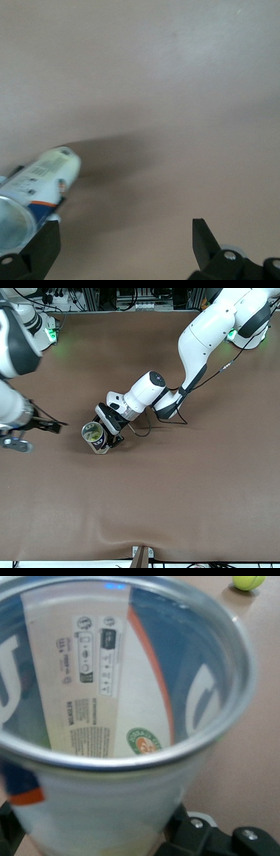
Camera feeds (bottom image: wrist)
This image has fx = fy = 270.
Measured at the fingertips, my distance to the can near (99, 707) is 6.0 cm.
